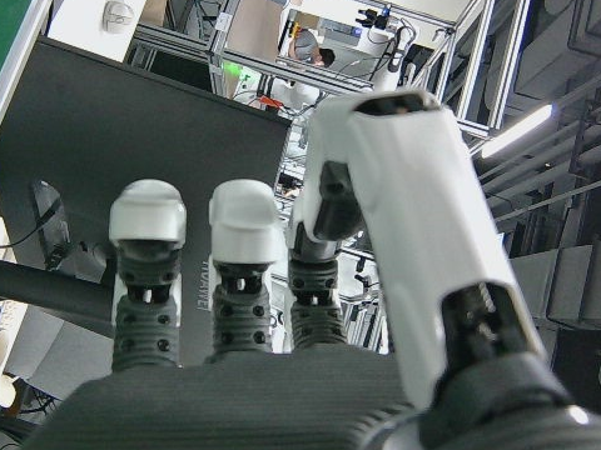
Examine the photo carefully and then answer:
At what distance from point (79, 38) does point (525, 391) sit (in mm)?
1038

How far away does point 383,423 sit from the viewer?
8.9 centimetres

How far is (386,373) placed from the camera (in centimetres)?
10.7

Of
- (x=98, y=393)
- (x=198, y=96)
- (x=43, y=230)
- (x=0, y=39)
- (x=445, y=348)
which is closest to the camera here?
(x=445, y=348)

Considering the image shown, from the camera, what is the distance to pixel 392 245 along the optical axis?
0.093 m

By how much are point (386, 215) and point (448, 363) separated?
2.5 cm

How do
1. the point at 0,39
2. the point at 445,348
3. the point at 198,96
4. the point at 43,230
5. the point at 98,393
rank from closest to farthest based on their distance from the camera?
1. the point at 445,348
2. the point at 98,393
3. the point at 0,39
4. the point at 198,96
5. the point at 43,230

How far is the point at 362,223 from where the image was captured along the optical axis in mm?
147

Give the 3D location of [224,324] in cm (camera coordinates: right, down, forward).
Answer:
(-2.5, 3.2, 19.0)

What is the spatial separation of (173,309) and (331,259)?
0.055 m

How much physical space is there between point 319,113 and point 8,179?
59.9 centimetres

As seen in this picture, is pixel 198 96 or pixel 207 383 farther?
pixel 198 96

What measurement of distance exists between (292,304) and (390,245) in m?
0.110

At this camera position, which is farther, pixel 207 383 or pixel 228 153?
pixel 228 153

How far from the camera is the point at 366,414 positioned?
0.094 metres

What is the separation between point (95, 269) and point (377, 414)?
2.158 feet

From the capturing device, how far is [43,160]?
583 millimetres

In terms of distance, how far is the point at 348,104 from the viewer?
0.357 ft

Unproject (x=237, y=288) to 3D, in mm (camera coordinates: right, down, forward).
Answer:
(-21, 21, 195)

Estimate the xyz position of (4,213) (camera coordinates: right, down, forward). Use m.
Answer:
(-0.355, -0.014, 0.677)

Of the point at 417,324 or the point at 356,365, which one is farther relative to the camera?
the point at 356,365

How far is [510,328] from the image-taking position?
3.32 inches

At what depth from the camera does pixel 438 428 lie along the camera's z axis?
0.082m
